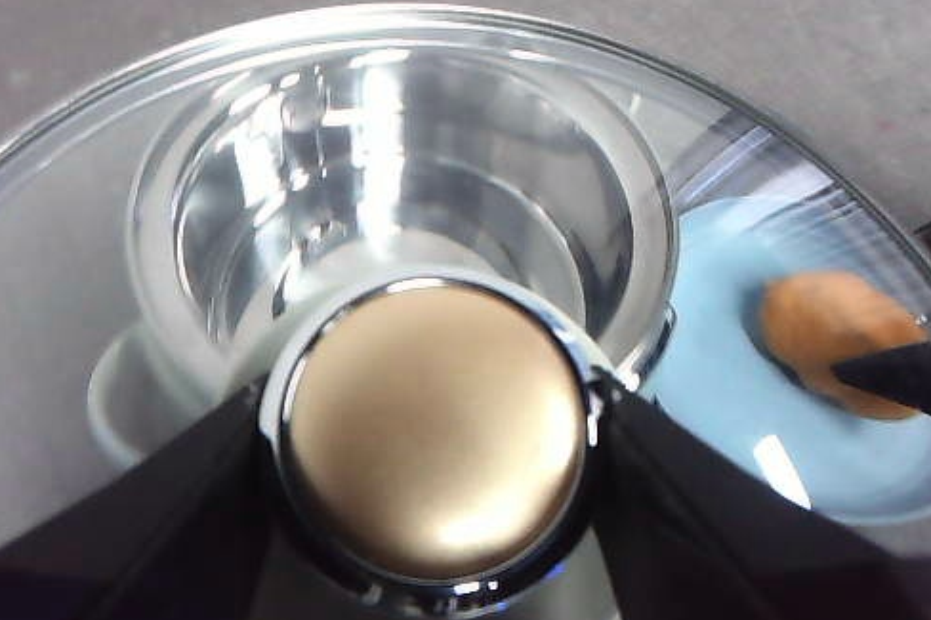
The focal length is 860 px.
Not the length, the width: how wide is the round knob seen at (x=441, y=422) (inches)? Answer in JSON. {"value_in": 1.4}
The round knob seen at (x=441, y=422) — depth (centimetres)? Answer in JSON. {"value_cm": 10.5}
